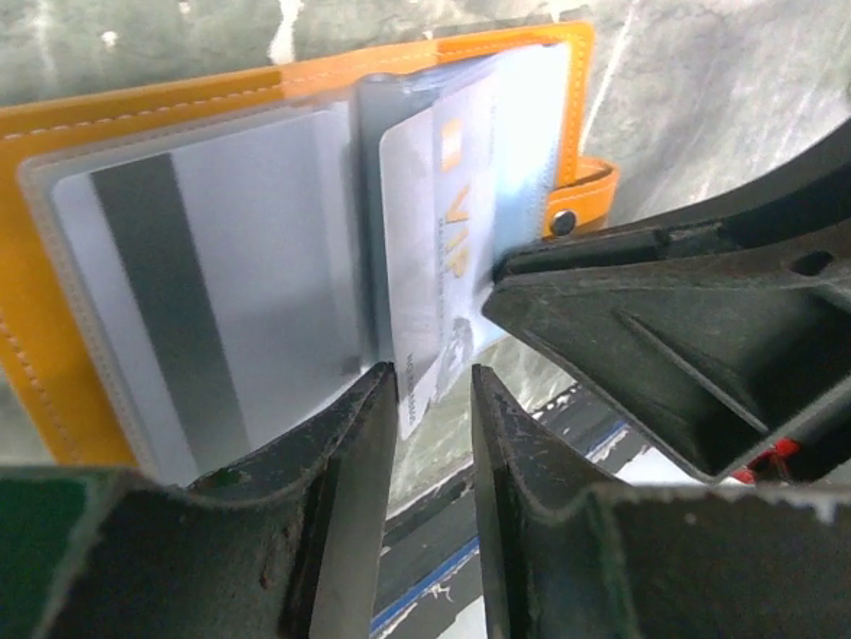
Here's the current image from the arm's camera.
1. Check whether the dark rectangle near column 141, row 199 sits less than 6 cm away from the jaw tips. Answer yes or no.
No
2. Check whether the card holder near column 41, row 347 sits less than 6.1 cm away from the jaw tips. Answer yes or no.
No
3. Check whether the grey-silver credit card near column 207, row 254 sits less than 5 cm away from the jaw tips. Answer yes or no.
No
